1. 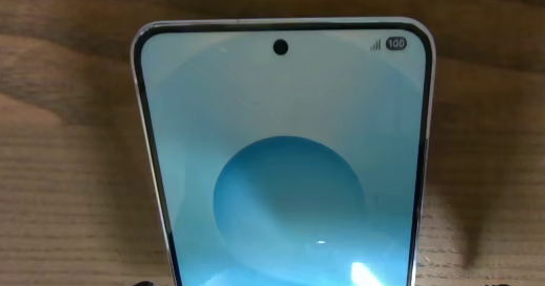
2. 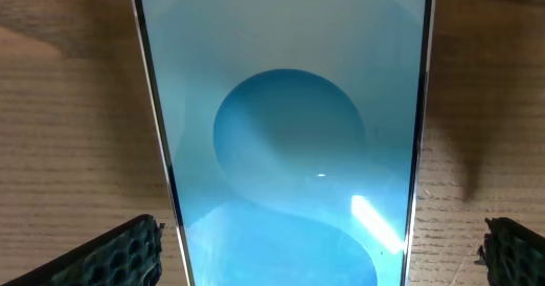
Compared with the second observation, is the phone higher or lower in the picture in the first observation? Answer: lower
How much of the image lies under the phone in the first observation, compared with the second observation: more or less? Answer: less
